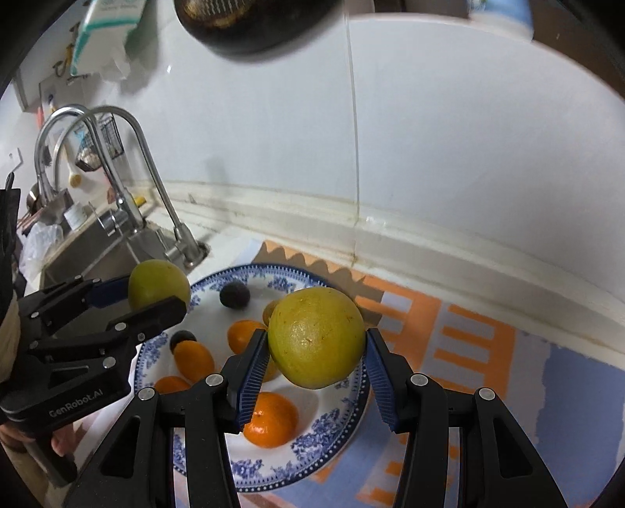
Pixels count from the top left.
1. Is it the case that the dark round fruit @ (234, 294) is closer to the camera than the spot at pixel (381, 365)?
no
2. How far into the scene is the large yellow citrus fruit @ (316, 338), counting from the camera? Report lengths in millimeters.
98 millimeters
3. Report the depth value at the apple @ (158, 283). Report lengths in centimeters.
13.3 centimeters
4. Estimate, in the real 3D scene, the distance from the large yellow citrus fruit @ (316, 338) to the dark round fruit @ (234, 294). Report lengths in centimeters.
14.3 centimeters
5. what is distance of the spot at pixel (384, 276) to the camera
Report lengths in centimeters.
24.2 centimeters
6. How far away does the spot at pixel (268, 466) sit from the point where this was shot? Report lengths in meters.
0.118 meters
